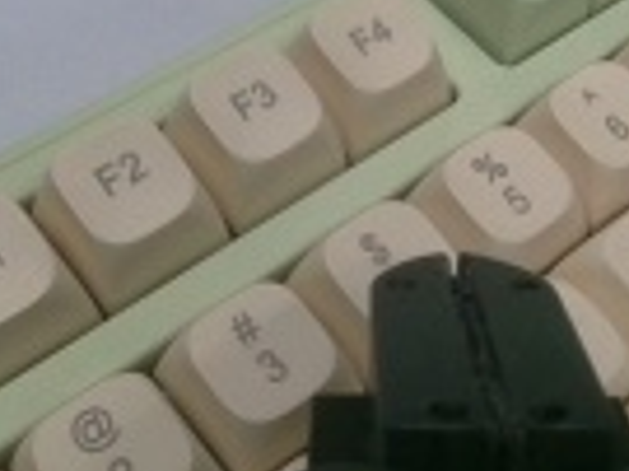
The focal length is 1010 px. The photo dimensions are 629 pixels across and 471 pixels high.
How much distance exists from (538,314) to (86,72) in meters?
0.118

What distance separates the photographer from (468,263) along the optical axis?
0.095 meters

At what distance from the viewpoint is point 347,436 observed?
0.086 m

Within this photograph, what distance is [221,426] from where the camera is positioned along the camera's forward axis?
0.108 metres

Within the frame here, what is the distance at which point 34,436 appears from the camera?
0.339ft

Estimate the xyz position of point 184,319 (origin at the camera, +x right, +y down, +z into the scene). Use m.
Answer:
(-0.015, 0.010, 0.119)

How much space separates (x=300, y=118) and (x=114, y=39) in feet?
0.236

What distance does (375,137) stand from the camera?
0.134 metres

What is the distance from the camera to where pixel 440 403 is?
2.99 inches

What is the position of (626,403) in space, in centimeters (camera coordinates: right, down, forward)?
(3.7, 2.0, 11.9)

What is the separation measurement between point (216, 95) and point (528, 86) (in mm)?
46

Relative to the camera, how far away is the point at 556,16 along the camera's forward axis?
0.479 feet

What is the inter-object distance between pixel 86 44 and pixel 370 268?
0.300 feet

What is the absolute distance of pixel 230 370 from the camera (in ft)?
0.358

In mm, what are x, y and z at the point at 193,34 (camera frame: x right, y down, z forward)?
(-22, -36, 187)

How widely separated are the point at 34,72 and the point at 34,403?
0.278 ft

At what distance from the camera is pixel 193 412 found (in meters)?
0.110
